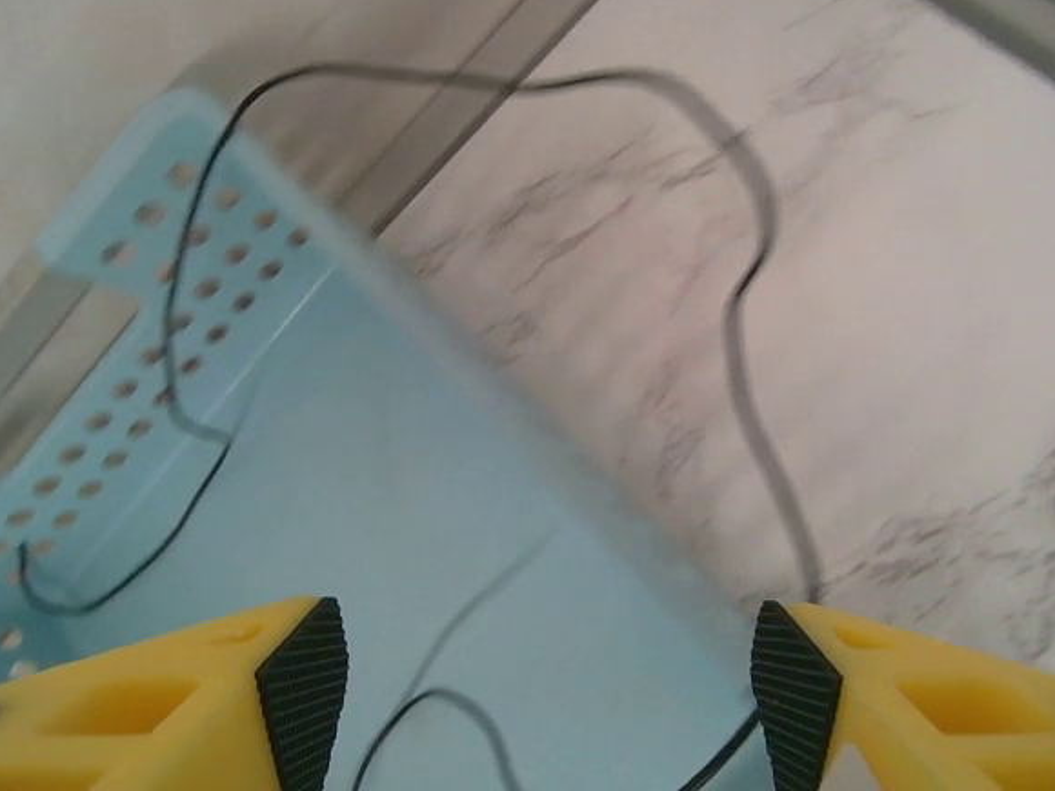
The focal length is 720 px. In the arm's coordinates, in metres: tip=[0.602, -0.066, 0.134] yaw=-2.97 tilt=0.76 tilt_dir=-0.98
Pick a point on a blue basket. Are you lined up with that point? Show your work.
Blue basket: pixel (130, 266)
Going straight down, the gripper lands at: (702, 578)
Error right in the image ≈ -0.146 m
Error up in the image ≈ 0.086 m
Image right, in the arm's axes = (cos(yaw), sin(yaw)) = (cos(-2.97), sin(-2.97)) = (-0.985, -0.171)
Image up, in the arm's axes = (-sin(yaw), cos(yaw)) = (0.171, -0.985)
Move = error right · image right + error up · image up = -0.146 · (-0.985, -0.171) + 0.086 · (0.171, -0.985) = (0.159, -0.060) m
New position = tip + move = (0.602, -0.066) + (0.159, -0.060) = (0.761, -0.126) m
Length of the move = √(0.159² + (-0.060)²) = 0.170 m
Lined up (within 0.02 m)? 0.170 ≥ 0.02, so no
